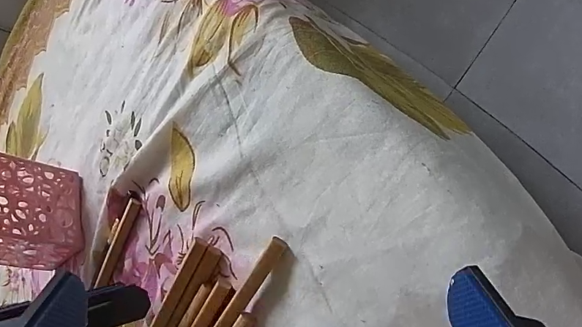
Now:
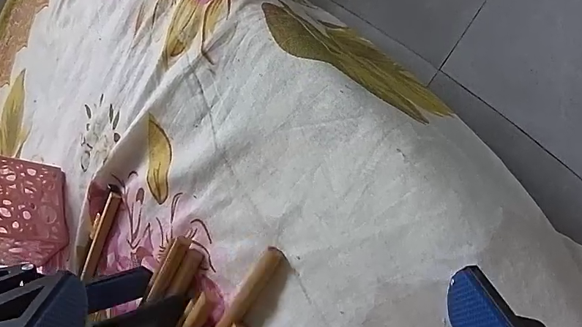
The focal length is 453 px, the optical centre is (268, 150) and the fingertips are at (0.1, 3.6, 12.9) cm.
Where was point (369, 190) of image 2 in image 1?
[393, 203]
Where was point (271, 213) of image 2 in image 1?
[296, 222]
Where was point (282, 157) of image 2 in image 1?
[307, 169]
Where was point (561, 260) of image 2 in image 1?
[574, 275]
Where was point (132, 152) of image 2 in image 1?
[154, 159]
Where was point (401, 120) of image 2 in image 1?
[425, 135]
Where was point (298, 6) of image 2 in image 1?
[321, 20]
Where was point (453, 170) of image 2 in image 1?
[474, 184]
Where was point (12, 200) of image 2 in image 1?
[28, 203]
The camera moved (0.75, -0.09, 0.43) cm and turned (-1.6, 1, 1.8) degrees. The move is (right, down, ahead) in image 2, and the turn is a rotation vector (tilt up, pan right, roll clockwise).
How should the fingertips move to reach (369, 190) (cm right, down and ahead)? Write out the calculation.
Match in image 1: (393, 203)
Lens distortion: small
Corrected for the turn = (393, 203) rotated by (1.6, -1, -1.8) degrees = (386, 186)
Parallax in x = 386 − 369 = 17 px
Pixels from centre = 386 − 268 = 118 px
Depth = (focal length × move right − pixels from centre × move ahead) / parallax = (453 × 0.75 − 118 × 0.43) / 17 = (339.75 − 50.74) / 17 = 289.01 / 17 = 17.0 cm
Right of the camera = (x − centre x) × depth / focal length = (369 − 268) × 17.0 / 453 = 3.8 cm
Down from the camera = (y − centre y) × depth / focal length = (190 − 150) × 17.0 / 453 = 1.5 cm
From the fingertips = (right, down, depth) − fingertips = (3.8, 1.5, 17.0) − (0.1, 3.6, 12.9) = (3.7, -2.1, 4.1) cm
Between the fingers? no
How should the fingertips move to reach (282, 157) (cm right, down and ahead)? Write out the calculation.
Match in image 1: (307, 169)
Lens distortion: small
Corrected for the turn = (307, 169) rotated by (1.6, -1, -1.8) degrees = (299, 155)
Parallax in x = 299 − 282 = 17 px
Pixels from centre = 299 − 268 = 31 px
Depth = (focal length × move right − pixels from centre × move ahead) / parallax = (453 × 0.75 − 31 × 0.43) / 17 = (339.75 − 13.33) / 17 = 326.42 / 17 = 19.2 cm
Right of the camera = (x − centre x) × depth / focal length = (282 − 268) × 19.2 / 453 = 0.6 cm
Down from the camera = (y − centre y) × depth / focal length = (157 − 150) × 19.2 / 453 = 0.3 cm
From the fingertips = (right, down, depth) − fingertips = (0.6, 0.3, 19.2) − (0.1, 3.6, 12.9) = (0.5, -3.3, 6.3) cm
Between the fingers? no
